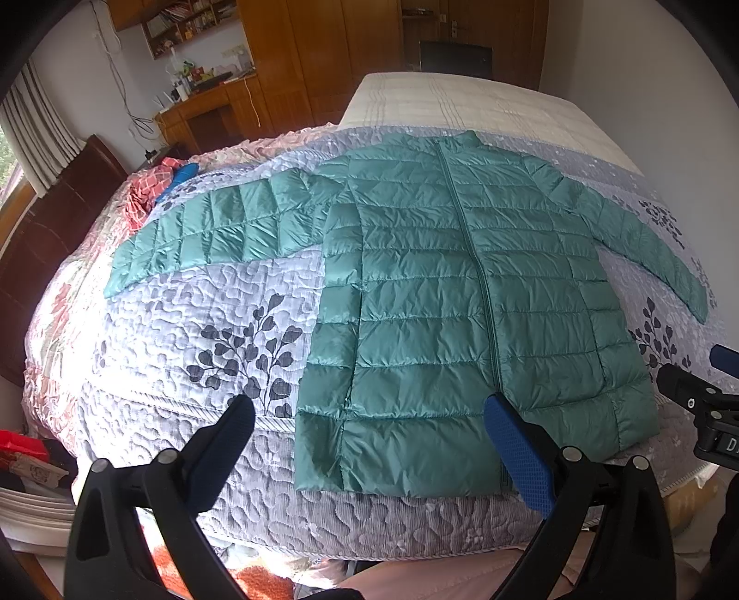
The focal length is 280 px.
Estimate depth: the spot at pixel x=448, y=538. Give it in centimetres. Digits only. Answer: 20.0
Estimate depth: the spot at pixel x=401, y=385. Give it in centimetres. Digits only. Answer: 25.7
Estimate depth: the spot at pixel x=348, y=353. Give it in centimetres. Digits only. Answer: 28.0
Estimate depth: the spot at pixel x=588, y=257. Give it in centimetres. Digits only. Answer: 31.2
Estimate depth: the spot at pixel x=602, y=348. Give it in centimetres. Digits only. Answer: 25.2
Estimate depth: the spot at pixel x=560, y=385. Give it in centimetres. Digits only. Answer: 23.8
